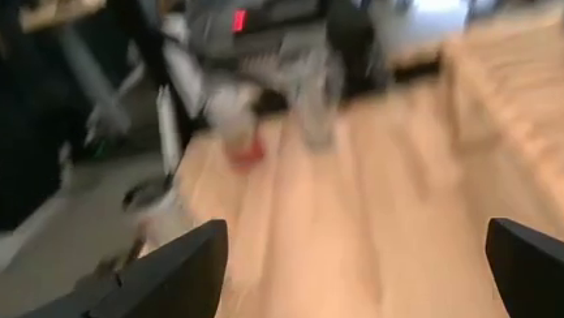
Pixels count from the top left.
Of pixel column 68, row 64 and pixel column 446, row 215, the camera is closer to pixel column 446, row 215.
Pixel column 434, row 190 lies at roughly 53.9 cm from the camera.
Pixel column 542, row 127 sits 32.0 cm from the camera.
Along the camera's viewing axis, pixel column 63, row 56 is 276.9 cm out.
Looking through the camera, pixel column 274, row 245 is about 55.0 cm away.
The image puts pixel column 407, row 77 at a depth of 79.7 cm.
